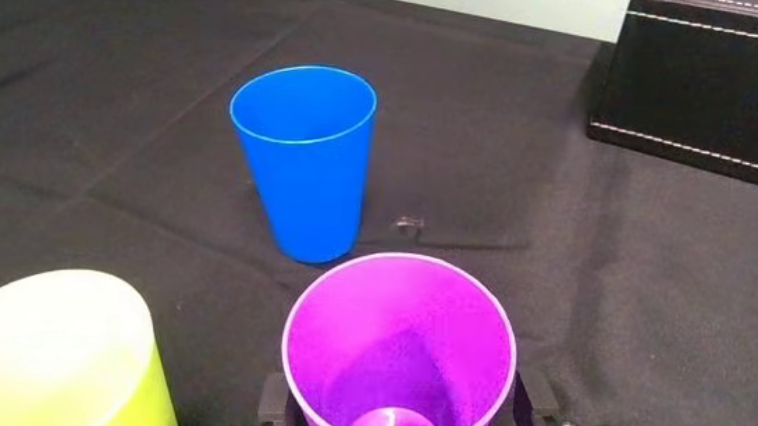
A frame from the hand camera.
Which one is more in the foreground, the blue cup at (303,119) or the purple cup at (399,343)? the purple cup
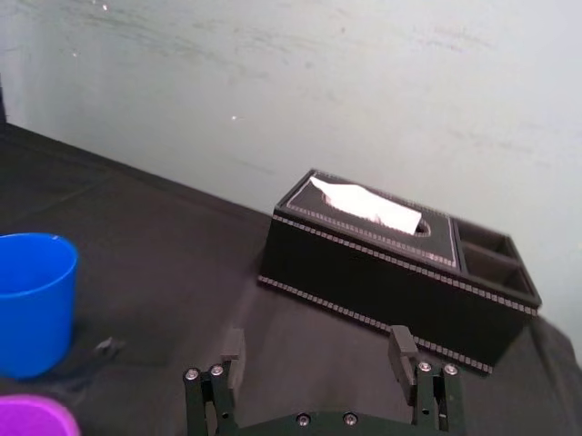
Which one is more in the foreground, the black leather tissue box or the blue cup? the blue cup
